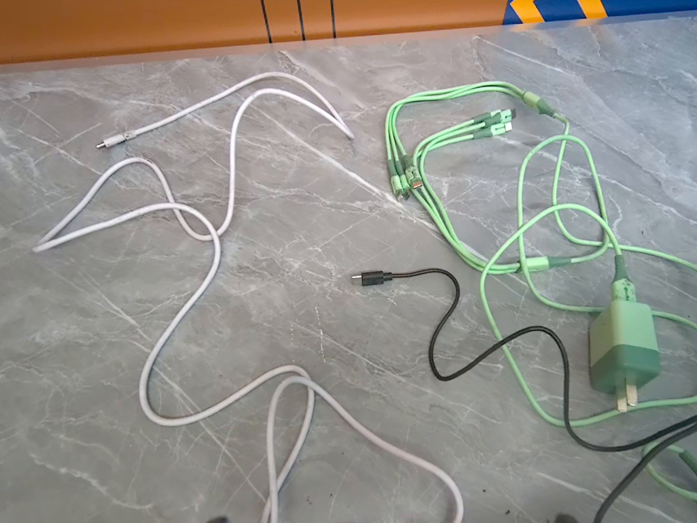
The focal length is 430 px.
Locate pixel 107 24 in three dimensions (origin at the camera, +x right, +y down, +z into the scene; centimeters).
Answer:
(-24.5, -22.7, 49.7)

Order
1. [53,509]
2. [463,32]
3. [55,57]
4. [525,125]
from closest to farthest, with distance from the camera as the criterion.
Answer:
[53,509] < [525,125] < [463,32] < [55,57]

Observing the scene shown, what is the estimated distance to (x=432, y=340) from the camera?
29.1 cm

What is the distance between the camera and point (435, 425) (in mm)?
263

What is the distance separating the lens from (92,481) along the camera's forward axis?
0.866ft

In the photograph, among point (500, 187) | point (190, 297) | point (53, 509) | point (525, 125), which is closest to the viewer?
point (53, 509)

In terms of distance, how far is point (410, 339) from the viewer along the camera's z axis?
0.30 meters

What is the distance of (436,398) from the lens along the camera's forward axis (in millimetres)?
272

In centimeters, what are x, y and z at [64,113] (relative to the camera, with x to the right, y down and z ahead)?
(-25.8, -12.5, 44.0)

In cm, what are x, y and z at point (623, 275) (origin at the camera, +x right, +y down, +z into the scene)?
(18.8, 0.9, 27.3)

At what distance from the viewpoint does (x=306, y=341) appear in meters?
0.30

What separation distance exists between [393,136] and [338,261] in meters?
0.13

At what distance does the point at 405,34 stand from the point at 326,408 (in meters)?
0.39

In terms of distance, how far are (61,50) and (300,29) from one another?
25.3 centimetres

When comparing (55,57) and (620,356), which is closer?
(620,356)

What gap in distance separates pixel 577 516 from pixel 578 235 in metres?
0.20

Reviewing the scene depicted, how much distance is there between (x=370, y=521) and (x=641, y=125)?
1.343 ft

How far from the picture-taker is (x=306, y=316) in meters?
0.31

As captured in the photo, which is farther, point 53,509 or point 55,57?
point 55,57

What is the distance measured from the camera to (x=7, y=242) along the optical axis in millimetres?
363

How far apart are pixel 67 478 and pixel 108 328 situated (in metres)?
0.09

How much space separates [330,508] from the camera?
0.24 m

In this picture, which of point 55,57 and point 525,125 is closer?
point 525,125
